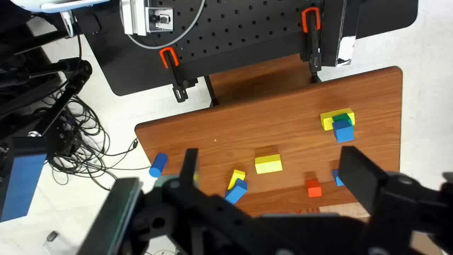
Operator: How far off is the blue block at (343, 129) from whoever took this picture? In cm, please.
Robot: Estimated at 50.3 centimetres.
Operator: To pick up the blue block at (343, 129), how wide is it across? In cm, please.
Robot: Around 3.5 centimetres across.
